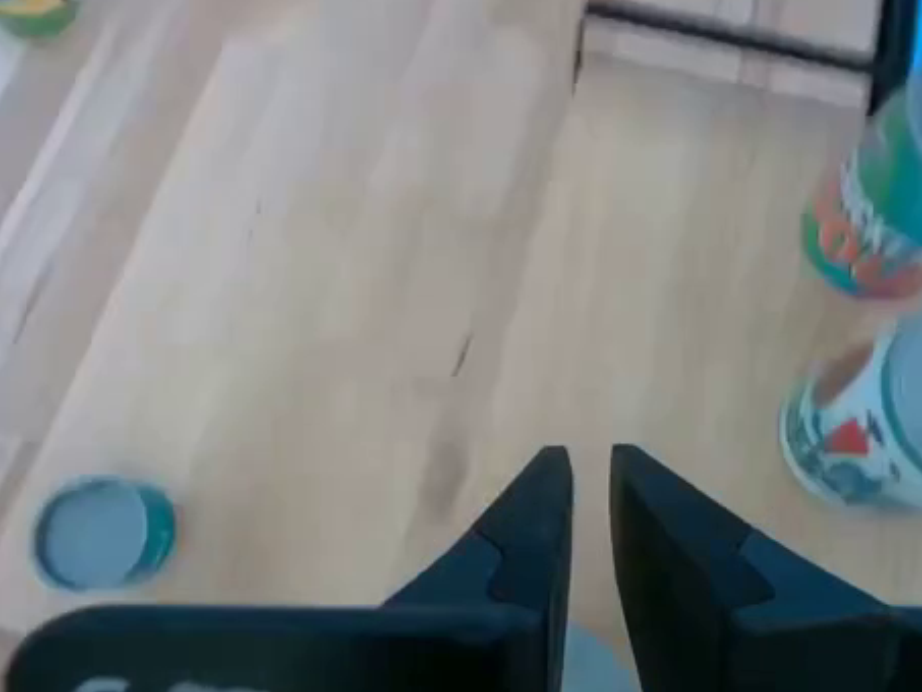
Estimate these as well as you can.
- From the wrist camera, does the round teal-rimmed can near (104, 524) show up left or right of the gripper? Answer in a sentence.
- From the hand's current position, the round teal-rimmed can near (104, 524) is to the left.
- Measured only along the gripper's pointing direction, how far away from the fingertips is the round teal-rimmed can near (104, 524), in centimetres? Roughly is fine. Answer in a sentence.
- Measured along the approach axis, the fingertips are short of the round teal-rimmed can near (104, 524) by 22 centimetres.
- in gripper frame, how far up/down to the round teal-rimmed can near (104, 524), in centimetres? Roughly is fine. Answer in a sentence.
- For the arm to point straight at the round teal-rimmed can near (104, 524), its up/down shift in the end effector's frame is 16 centimetres down.
